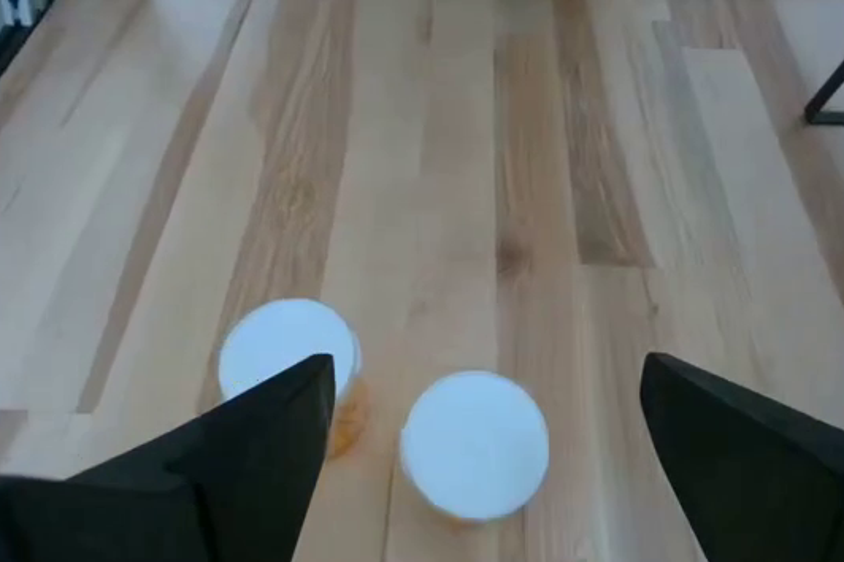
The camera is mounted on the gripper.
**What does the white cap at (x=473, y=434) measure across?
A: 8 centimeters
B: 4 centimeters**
B: 4 centimeters

